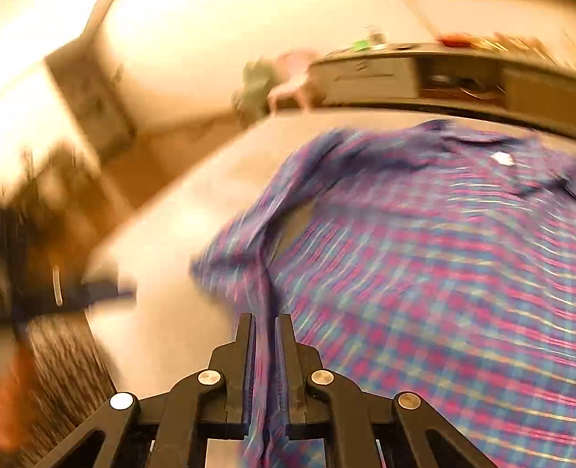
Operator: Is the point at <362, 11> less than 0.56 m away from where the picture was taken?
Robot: Nope.
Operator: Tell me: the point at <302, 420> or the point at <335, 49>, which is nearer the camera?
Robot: The point at <302, 420>.
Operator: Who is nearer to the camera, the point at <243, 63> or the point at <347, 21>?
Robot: The point at <347, 21>.
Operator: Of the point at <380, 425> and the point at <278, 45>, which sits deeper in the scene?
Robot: The point at <278, 45>.
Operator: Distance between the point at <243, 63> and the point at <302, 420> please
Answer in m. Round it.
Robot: 2.7 m.
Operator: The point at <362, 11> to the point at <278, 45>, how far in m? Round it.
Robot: 0.8 m.
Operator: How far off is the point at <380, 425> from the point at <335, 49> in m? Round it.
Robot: 2.1 m.
